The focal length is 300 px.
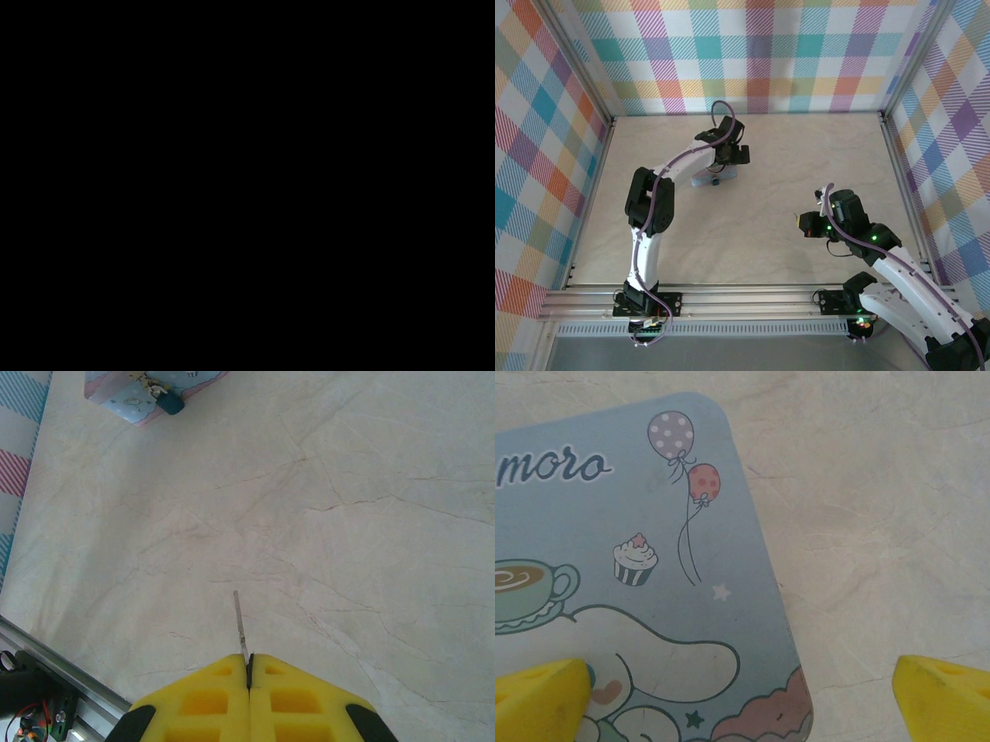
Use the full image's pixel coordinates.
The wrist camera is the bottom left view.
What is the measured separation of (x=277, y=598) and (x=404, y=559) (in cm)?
10.4

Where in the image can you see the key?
[240,622]

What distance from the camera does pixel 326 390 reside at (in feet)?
0.879

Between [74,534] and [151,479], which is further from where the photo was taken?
[74,534]

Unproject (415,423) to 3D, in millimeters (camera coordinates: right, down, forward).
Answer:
(126, -99, 222)

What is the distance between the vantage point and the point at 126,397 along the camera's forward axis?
0.366 metres

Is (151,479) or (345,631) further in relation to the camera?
(151,479)

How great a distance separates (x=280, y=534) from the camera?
271 millimetres

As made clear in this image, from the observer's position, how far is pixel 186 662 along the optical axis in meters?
0.309

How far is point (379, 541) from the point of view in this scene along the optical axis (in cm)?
22.3

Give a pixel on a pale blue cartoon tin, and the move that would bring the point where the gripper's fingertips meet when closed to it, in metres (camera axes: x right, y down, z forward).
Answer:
(128, 400), offset (-0.144, -0.229, 0.279)

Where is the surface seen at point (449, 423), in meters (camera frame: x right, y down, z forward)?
(0.143, -0.094, 0.210)

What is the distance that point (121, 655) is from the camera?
36.9cm

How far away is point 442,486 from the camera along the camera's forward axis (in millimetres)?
206

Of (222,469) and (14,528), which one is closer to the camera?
(222,469)

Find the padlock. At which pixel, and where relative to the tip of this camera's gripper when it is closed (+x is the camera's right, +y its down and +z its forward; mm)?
(170, 402), offset (-90, -222, 273)

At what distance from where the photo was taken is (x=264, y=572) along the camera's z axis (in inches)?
10.79

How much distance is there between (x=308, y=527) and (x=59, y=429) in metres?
0.570

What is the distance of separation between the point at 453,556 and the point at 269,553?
0.453ft

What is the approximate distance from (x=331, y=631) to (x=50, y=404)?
28.22 inches
